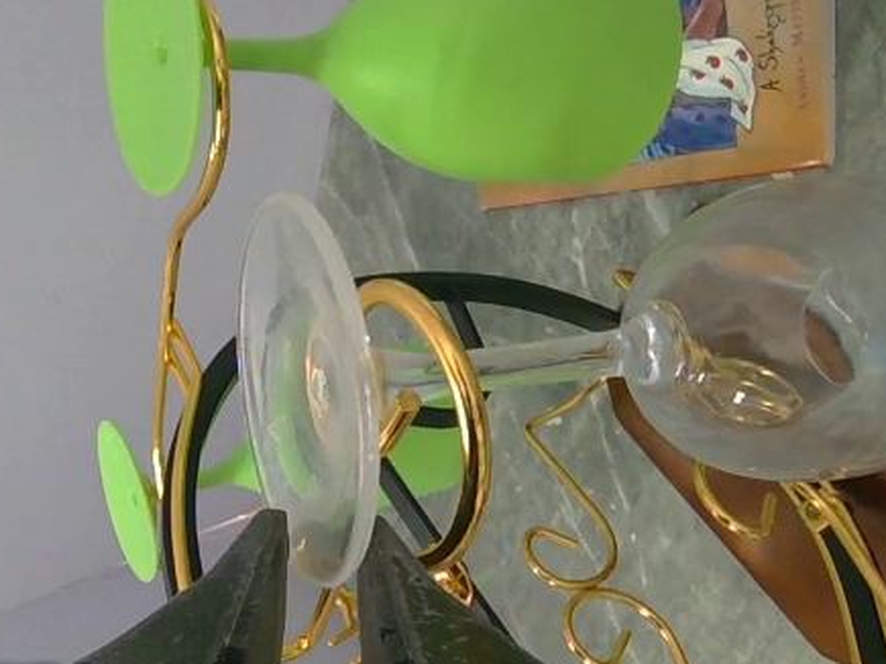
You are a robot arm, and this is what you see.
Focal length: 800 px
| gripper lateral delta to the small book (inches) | 6.7 right |
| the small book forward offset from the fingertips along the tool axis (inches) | 9.0 |
